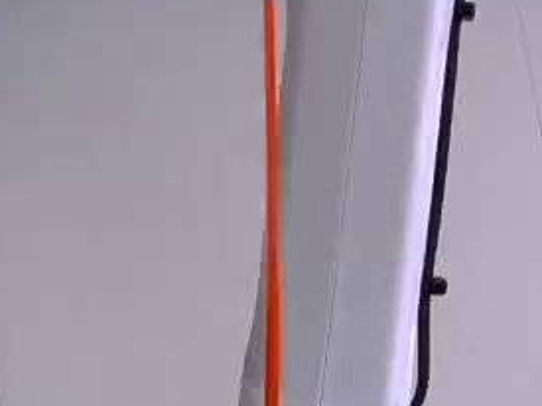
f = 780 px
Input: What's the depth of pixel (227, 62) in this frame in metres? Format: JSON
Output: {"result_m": 0.775}
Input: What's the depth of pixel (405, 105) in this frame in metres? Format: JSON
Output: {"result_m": 0.245}
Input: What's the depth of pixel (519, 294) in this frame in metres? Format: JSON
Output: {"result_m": 0.750}
